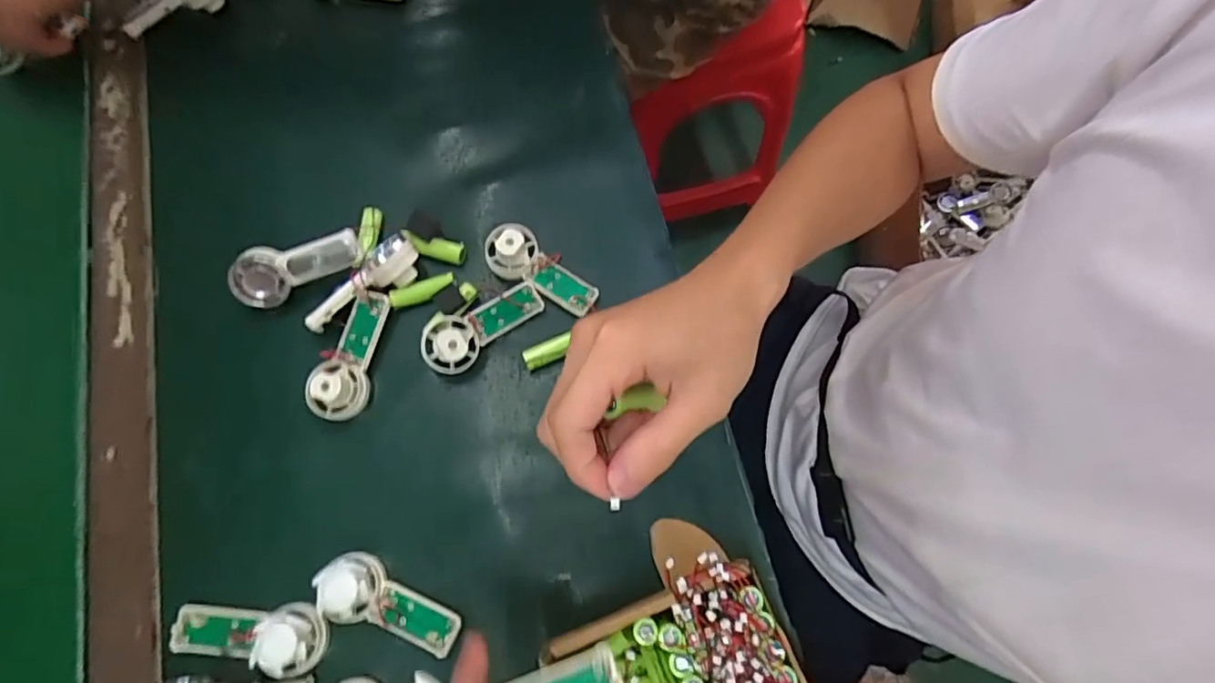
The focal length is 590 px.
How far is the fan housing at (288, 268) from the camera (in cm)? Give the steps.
Endpoints: (227, 284), (362, 256)
Actual size ≈ 10.2 cm
Size in pixels = √((362 − 227)² + (284 − 256)²) = 138 px
Depth = focal length × actual size / size in pixels = 590 × 10.2 / 138 = 43.6 cm
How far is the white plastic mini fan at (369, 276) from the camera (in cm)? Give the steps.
Endpoints: (309, 329), (412, 242)
Actual size ≈ 9.8 cm
Size in pixels = √((412 − 309)² + (329 − 242)²) = 135 px
Depth = focal length × actual size / size in pixels = 590 × 9.8 / 135 = 42.8 cm
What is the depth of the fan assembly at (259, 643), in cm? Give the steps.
Endpoints: (169, 643), (329, 640)
Actual size ≈ 9.9 cm
Size in pixels = √((329 − 169)² + (643 − 640)²) = 160 px
Depth = focal length × actual size / size in pixels = 590 × 9.9 / 160 = 36.5 cm
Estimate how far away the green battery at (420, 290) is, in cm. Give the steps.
Endpoints: (390, 302), (454, 280)
Actual size ≈ 5.1 cm
Size in pixels = √((454 − 390)² + (302 − 280)²) = 68 px
Depth = focal length × actual size / size in pixels = 590 × 5.1 / 68 = 44.2 cm
